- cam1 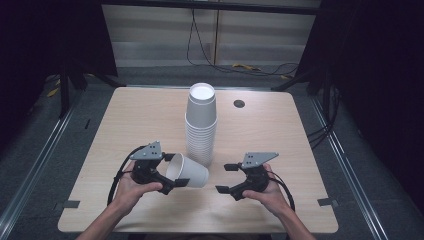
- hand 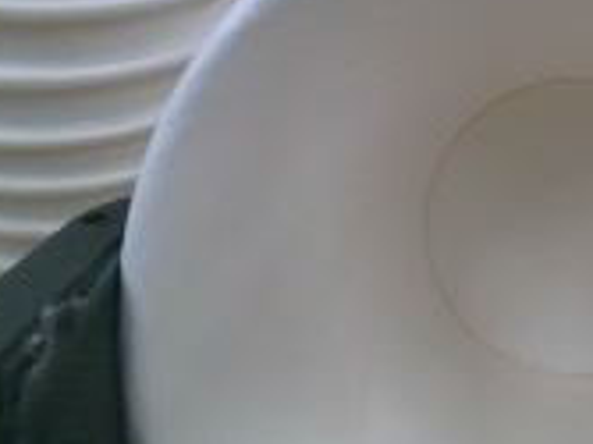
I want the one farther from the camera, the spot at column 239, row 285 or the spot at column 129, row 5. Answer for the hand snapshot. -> the spot at column 129, row 5
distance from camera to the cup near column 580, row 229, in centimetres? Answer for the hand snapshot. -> 10.2 centimetres
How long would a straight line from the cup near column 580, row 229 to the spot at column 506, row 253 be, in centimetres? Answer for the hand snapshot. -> 1.1 centimetres
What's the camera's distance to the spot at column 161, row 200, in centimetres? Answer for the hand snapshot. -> 7.8 centimetres
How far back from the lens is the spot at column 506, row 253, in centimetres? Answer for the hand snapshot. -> 10.6 centimetres
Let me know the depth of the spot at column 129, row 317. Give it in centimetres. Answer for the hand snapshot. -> 8.2 centimetres
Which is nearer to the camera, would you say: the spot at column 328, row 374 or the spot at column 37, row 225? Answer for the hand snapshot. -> the spot at column 328, row 374
